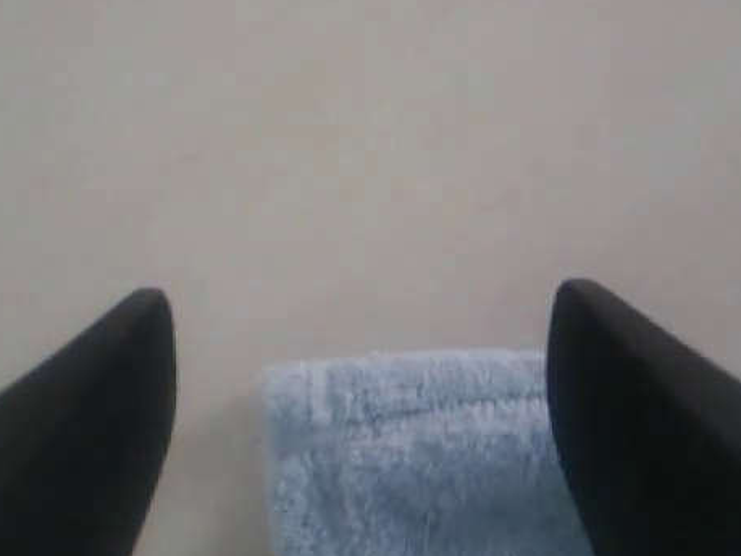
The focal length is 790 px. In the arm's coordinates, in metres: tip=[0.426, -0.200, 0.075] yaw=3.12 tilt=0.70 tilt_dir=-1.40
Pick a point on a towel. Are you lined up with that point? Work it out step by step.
Towel: at (417, 477)
Where the gripper would land if lowered vertically: (423, 402)
Gap right in the picture ≈ -0.002 m
Gap up in the picture ≈ -0.017 m
Picture right, in the arm's axes = (cos(yaw), sin(yaw)) = (cos(3.12), sin(3.12)) = (-1.000, 0.022)
Picture up, in the arm's axes = (-sin(yaw), cos(yaw)) = (-0.022, -1.000)
Move = gap right × picture right + gap up × picture up = -0.002 × (-1.000, 0.022) + (-0.017) × (-0.022, -1.000) = (0.002, 0.017) m
Goal = tip + move = (0.426, -0.200) + (0.002, 0.017) = (0.428, -0.183) m
Length of the move = √(0.002² + 0.017²) = 0.017 m
Lined up (within 0.02 m)? 0.017 < 0.02, so yes
